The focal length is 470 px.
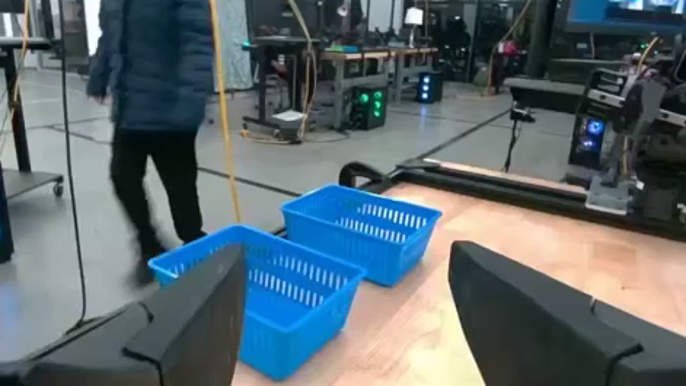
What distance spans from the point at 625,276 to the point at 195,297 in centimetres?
58.5

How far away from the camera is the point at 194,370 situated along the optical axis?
7.0 centimetres

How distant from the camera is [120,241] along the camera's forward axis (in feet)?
7.752

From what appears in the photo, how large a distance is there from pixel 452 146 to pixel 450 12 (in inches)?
87.22

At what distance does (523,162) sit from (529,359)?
4.009 m

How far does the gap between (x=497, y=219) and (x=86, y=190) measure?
301.3cm

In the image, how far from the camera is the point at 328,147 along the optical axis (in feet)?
14.662

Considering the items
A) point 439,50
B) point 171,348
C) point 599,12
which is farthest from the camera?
point 439,50

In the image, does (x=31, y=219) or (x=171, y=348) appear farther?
(x=31, y=219)

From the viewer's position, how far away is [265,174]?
11.814 ft

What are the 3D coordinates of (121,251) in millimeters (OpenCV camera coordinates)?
(-1102, 289, 2263)

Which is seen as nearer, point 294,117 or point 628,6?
point 628,6

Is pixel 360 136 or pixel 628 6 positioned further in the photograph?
pixel 360 136

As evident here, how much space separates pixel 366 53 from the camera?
197.85 inches

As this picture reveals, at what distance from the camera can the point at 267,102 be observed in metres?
5.376

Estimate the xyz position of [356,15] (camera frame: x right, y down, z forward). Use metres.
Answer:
(0.138, -2.037, 5.353)

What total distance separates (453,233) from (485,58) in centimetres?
592.0

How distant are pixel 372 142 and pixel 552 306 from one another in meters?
4.685

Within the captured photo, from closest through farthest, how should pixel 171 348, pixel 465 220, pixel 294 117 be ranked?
pixel 171 348, pixel 465 220, pixel 294 117

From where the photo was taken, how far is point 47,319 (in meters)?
1.711

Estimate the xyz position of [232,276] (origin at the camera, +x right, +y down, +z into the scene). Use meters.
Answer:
(-0.021, 0.016, 0.089)

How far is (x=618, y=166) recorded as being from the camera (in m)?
0.785

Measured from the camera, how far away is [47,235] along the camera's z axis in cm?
236.2
